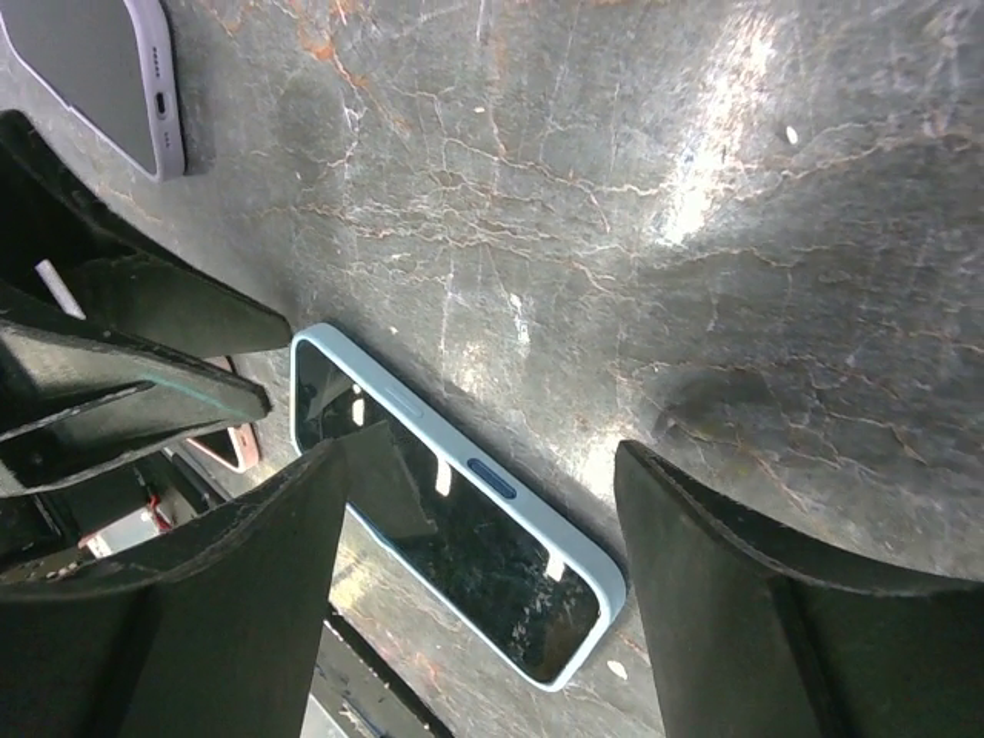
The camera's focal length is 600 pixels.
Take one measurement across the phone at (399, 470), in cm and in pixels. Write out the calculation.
Actual size ≈ 14.9 cm
Opposite edges: (292, 377), (596, 643)
Size in the image = √((596 - 292)² + (643 - 377)²) = 404 px
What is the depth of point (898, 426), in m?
0.114
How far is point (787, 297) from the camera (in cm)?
11.7
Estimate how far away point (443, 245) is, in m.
0.174
